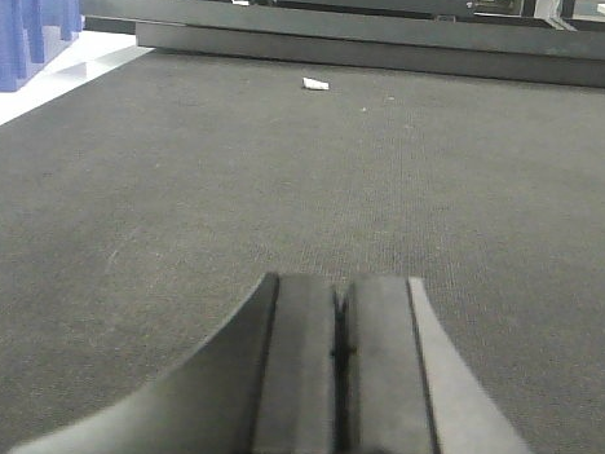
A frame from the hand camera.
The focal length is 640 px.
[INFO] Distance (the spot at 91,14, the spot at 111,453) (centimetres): 104.5
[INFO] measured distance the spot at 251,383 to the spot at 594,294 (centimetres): 37.7
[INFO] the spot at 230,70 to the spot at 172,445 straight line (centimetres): 89.0
